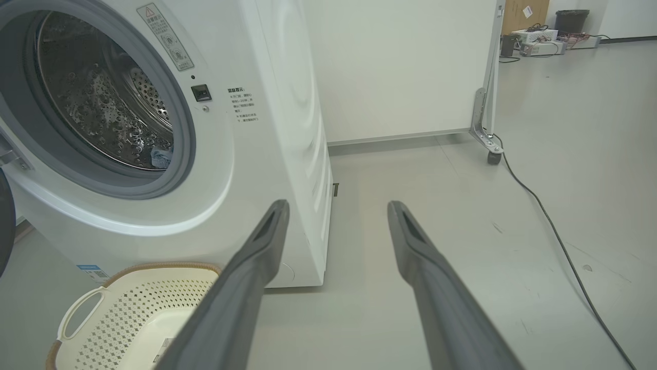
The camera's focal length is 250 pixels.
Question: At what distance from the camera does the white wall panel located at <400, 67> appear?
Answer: 82.4 cm.

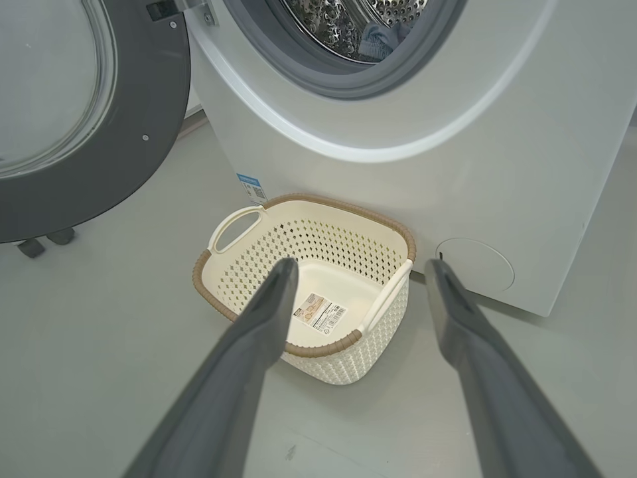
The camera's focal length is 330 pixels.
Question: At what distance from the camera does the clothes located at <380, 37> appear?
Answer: 41.5 cm.

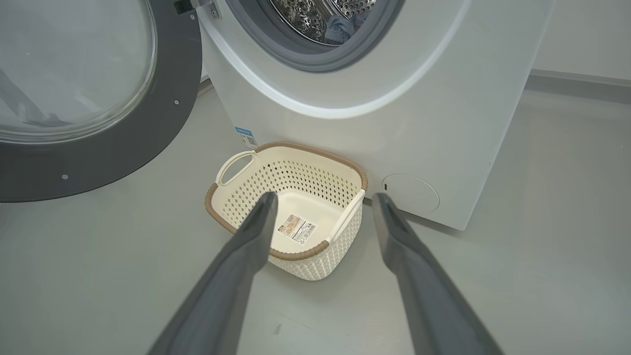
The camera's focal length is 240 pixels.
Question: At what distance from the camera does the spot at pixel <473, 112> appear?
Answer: 30.6 cm.

